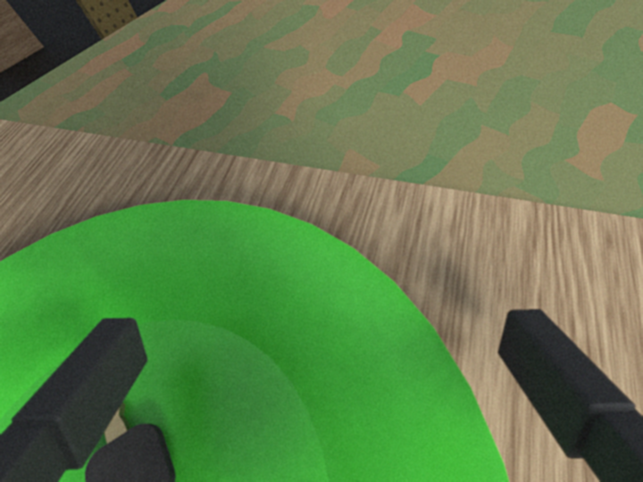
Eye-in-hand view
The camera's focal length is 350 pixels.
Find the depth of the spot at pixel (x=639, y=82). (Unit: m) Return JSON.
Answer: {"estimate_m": 0.156}
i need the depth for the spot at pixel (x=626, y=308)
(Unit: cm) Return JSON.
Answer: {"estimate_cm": 10.8}
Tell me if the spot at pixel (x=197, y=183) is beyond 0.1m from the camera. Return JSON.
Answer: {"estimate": true}
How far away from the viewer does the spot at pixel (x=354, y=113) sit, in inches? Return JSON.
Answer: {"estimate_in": 6.5}
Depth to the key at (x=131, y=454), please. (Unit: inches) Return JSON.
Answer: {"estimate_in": 3.8}
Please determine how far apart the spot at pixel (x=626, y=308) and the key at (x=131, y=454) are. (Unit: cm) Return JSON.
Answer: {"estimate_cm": 15.3}
